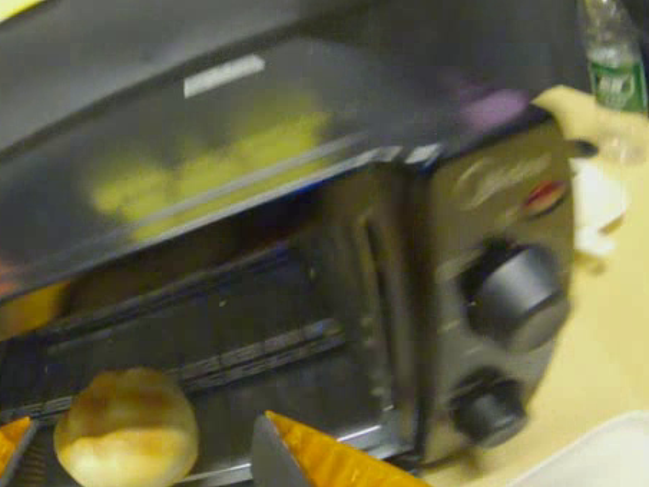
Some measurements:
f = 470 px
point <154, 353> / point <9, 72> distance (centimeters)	43.1
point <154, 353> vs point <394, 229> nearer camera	point <394, 229>
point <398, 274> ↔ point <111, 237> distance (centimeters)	8.7
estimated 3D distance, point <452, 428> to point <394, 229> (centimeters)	13.4
